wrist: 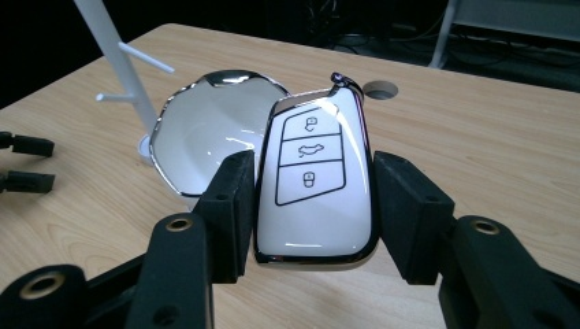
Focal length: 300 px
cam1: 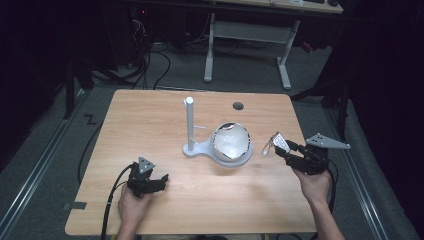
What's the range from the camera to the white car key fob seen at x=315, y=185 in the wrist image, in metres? about 0.099 m
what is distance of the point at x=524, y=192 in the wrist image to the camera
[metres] about 0.282 m
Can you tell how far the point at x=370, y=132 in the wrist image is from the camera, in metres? about 0.362 m
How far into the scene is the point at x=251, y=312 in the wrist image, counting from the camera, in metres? about 0.233 m
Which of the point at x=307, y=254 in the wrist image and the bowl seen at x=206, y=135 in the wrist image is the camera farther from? the bowl seen at x=206, y=135 in the wrist image
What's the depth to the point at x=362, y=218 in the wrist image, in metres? about 0.090 m
